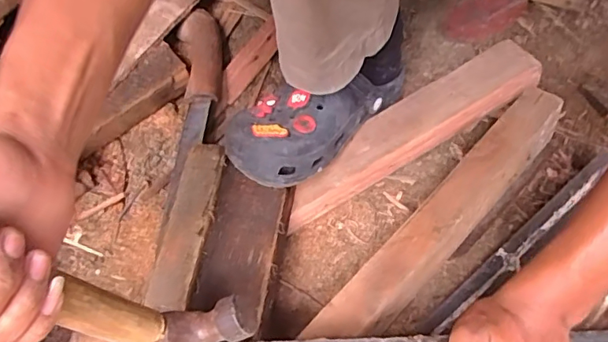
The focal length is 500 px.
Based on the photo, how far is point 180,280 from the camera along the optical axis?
0.433m

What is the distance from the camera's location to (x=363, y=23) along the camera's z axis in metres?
0.411

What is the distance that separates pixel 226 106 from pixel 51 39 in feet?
1.123

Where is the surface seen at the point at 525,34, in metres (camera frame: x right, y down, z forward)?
(0.284, -0.175, 0.644)

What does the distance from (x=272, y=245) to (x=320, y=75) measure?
0.157m

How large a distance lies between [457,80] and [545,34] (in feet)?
0.599

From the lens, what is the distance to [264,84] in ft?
2.066

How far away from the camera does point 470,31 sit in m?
0.639

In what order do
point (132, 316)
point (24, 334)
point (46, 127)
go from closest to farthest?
point (24, 334), point (46, 127), point (132, 316)

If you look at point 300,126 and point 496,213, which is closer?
point 300,126

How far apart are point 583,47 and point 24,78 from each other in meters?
0.633

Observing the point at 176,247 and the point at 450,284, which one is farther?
the point at 450,284

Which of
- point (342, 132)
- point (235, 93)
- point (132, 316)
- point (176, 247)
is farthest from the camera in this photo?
point (235, 93)

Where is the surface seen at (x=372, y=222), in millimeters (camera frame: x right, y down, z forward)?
(73, 55, 537)

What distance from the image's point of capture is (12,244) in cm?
23.0

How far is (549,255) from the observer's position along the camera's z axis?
1.124ft

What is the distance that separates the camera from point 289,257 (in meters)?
0.522

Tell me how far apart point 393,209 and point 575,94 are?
280 millimetres

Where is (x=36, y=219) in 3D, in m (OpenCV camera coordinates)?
(-0.138, 0.025, 0.259)

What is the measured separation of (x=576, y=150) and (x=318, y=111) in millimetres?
325

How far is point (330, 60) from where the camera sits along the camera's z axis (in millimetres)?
408

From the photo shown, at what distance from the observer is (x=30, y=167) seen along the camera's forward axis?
243mm

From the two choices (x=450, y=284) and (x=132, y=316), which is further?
(x=450, y=284)
